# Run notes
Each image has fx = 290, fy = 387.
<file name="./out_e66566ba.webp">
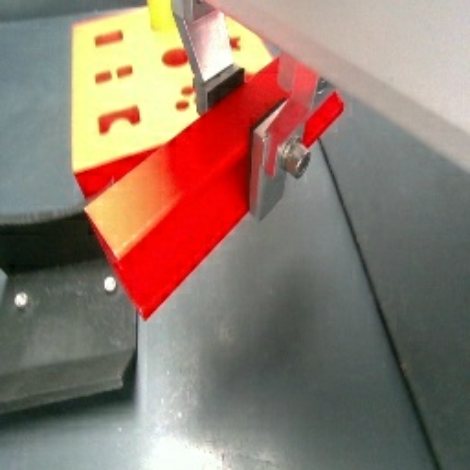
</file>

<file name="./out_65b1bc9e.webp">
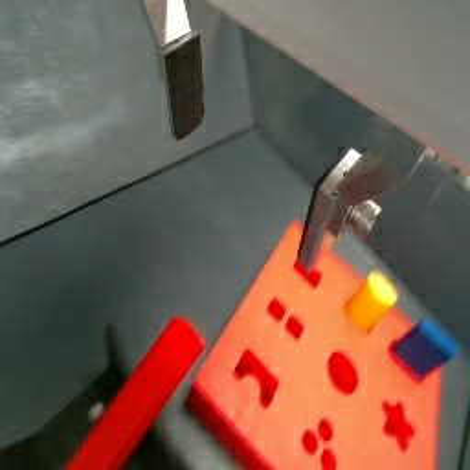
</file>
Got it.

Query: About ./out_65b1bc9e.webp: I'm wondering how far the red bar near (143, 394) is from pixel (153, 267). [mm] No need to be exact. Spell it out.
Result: one hundred eighty-three millimetres
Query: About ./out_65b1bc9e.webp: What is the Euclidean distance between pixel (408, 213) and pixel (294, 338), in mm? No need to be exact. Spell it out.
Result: two hundred eighty millimetres
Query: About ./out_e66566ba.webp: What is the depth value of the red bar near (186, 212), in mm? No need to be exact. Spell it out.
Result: one hundred sixteen millimetres
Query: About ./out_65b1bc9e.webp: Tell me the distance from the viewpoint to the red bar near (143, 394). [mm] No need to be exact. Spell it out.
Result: two hundred millimetres
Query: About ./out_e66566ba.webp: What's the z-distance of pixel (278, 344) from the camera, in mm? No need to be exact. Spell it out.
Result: two hundred thirty-four millimetres
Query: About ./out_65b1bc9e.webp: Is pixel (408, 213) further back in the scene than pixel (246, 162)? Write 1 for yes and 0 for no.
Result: 0
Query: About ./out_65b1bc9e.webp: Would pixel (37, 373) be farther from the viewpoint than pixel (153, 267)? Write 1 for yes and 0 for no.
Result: 0
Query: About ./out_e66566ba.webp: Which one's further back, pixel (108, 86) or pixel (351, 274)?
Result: pixel (108, 86)
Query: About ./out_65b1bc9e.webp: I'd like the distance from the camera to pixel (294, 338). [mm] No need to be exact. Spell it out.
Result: three hundred seventeen millimetres
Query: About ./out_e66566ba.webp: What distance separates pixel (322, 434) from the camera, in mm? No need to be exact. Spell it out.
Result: two hundred three millimetres
